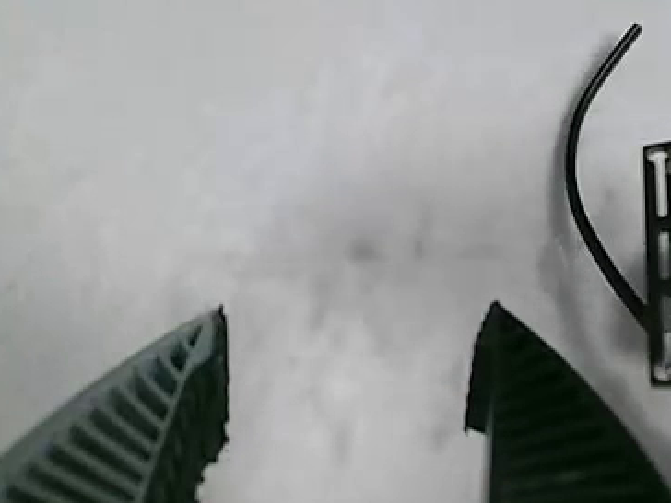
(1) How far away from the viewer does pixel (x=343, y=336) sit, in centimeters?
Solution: 24.0 cm or so.
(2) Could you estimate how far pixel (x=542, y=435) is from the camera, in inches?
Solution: 4.0 in, roughly.
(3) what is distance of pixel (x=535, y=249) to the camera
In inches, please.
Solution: 9.9 in or so.
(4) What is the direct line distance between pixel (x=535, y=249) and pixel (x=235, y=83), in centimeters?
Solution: approx 11.7 cm
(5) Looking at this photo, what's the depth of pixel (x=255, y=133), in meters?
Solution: Depth: 0.277 m.
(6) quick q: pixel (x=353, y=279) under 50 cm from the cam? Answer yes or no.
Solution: Yes
